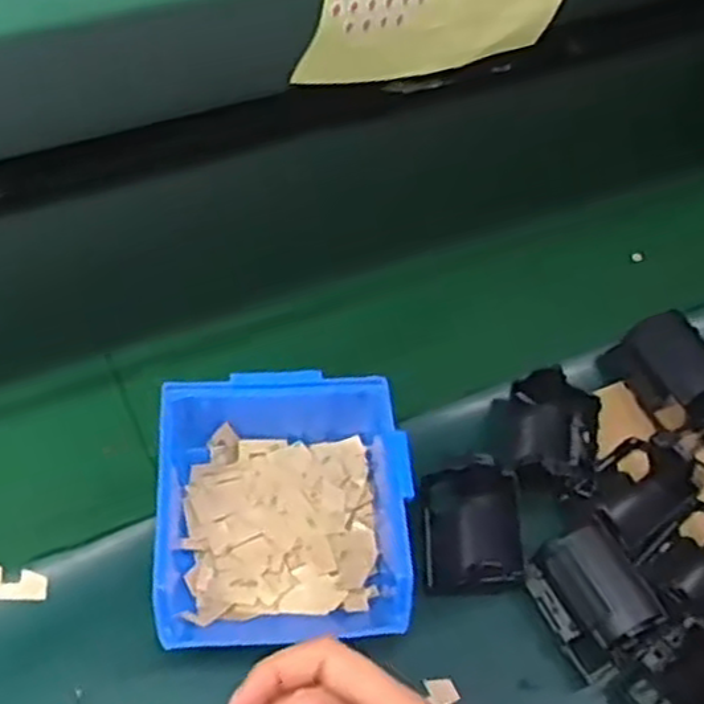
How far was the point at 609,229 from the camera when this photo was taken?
0.950m

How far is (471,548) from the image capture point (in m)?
0.492

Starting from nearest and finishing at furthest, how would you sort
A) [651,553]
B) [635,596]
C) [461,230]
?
1. [635,596]
2. [651,553]
3. [461,230]

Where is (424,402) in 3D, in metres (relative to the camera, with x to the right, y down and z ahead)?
(0.103, 0.074, 1.292)

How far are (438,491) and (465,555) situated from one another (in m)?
0.045

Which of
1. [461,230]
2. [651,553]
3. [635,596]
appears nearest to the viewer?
[635,596]

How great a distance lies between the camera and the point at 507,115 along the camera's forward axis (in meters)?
0.991

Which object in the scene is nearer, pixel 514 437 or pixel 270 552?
pixel 270 552

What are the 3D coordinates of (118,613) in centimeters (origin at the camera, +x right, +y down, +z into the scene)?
(-12.6, 14.1, 48.3)

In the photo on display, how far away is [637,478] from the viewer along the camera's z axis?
0.543 meters

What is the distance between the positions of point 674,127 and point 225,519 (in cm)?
55.8

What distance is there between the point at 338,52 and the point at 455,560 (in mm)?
286

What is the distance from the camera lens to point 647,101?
829 mm

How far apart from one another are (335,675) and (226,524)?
0.487 feet

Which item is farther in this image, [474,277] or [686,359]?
[474,277]

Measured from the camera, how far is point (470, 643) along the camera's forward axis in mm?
471

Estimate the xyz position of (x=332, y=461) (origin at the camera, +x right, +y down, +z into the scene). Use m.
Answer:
(-0.011, 0.063, 0.518)

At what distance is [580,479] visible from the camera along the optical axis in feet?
1.688

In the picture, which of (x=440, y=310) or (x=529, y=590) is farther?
(x=440, y=310)

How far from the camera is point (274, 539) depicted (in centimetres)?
48.7

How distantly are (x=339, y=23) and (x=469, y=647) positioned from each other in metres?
0.319

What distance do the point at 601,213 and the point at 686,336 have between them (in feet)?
1.341

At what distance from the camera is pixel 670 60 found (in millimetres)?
788
